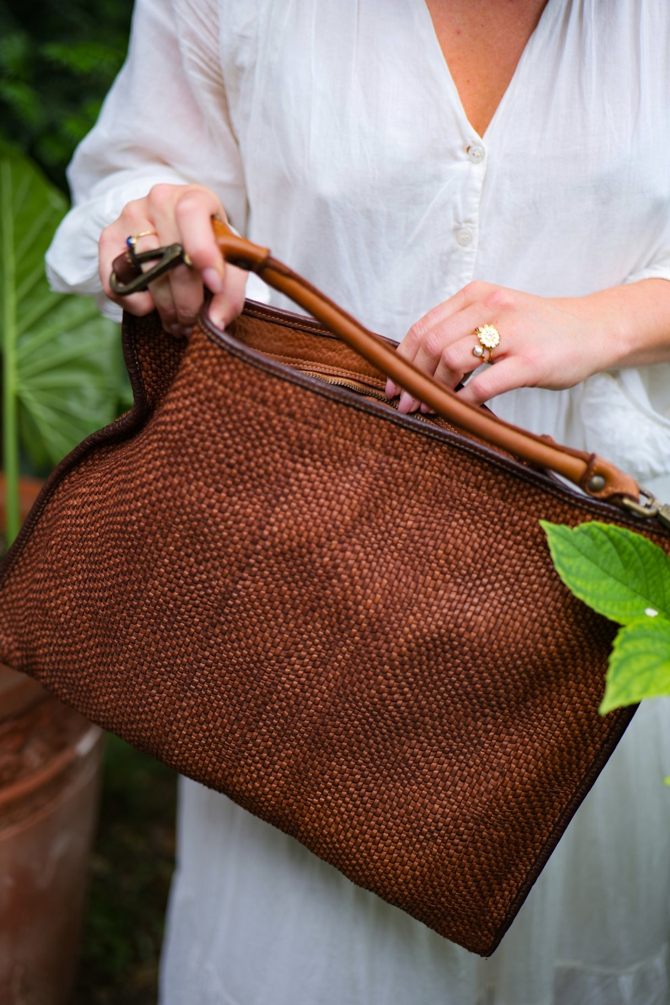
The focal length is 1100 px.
### Q: distance between the bag's leather handle located at (396, 367) and the spot at (329, 90) in mm? Leave out the unit.
285

### Which is nearer to us in this shot, the bag's leather handle located at (396, 367) or the spot at (329, 90)?
bag's leather handle located at (396, 367)

### For this image, determine the depth of the metal buckle located at (153, 273). Use mm. Leave out the unit.
677

### From the camera, how far is the spot at (117, 514) in mm? Leave out the unit.
739

### From this vantage point, how far off is the spot at (98, 603) in mm? Leave out the unit.
764

### Distance of the spot at (291, 720) from the lens in mm? Leave out the unit.
732

